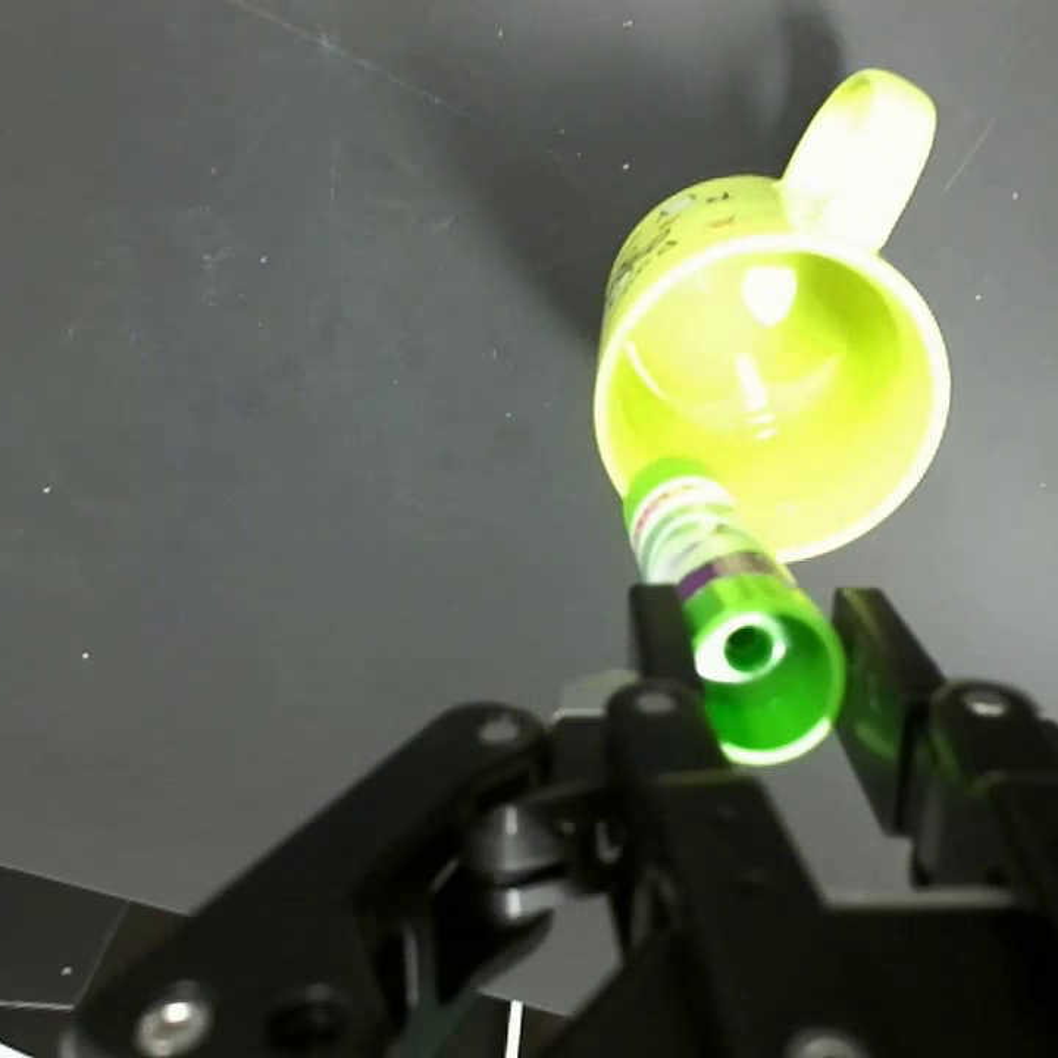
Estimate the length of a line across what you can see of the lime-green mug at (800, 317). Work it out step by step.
True size ≈ 7.7 cm
Edge pixels: (602, 328), (929, 310)
Size in the image = √((929 - 602)² + (328 - 310)²) = 327 px
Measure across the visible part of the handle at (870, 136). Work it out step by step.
True size ≈ 3.9 cm
Edge pixels: (824, 229), (900, 78)
Size in the image = √((900 - 824)² + (229 - 78)²) = 169 px
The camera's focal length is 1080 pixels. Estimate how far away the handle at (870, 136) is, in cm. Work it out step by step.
Distance from the camera = focal length · true size / size in the image = 1080 · 3.9 / 169 = 24.9 cm
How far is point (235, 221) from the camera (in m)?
0.34
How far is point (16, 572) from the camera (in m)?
0.41
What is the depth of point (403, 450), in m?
0.38
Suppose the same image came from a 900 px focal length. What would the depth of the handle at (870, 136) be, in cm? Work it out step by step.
Distance from the camera = focal length · true size / size in the image = 900 · 3.9 / 169 = 20.8 cm
